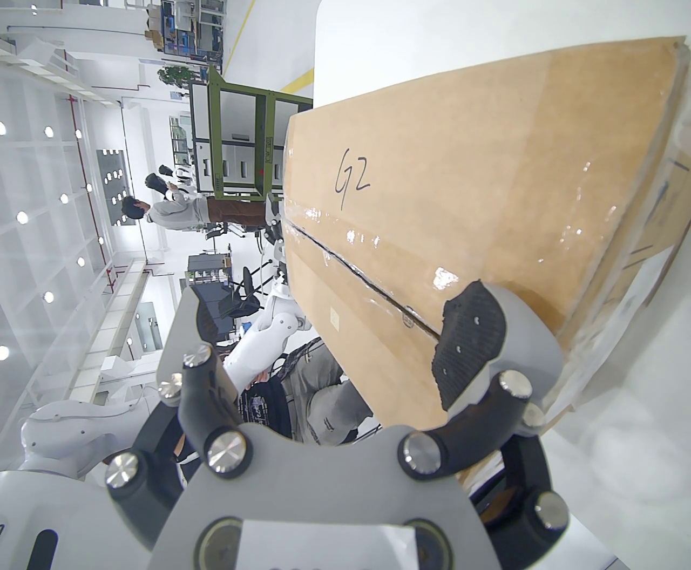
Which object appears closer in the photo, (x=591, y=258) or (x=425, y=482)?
(x=425, y=482)

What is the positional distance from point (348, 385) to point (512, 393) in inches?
35.56

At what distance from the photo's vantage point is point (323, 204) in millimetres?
248

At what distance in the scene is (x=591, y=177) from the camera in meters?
0.071

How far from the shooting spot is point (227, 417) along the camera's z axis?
2.72 inches

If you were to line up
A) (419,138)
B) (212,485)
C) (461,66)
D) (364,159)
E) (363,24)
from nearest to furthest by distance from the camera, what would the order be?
(212,485)
(419,138)
(364,159)
(461,66)
(363,24)

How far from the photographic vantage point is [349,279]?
22.0 cm

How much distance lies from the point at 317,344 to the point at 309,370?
0.115 meters

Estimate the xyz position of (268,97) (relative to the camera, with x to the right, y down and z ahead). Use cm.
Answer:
(-42.1, -101.0, 144.2)

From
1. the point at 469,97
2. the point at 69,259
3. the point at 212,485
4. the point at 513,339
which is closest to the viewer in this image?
the point at 212,485

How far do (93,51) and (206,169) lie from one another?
5246 mm

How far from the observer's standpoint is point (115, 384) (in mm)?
4545

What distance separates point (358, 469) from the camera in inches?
2.04

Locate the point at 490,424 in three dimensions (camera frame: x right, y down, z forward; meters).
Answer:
(0.036, 0.036, 0.059)

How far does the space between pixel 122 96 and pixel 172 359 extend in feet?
25.486

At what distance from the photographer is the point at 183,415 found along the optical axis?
2.64 inches

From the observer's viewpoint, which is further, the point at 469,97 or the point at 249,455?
the point at 469,97

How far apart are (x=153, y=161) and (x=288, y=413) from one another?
6668 millimetres

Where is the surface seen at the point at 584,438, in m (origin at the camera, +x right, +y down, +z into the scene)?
(0.222, 0.150, 0.212)

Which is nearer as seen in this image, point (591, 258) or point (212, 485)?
point (212, 485)

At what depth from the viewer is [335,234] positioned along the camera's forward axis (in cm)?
23.2

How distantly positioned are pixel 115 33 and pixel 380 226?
7.030 meters

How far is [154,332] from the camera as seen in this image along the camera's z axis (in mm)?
5669
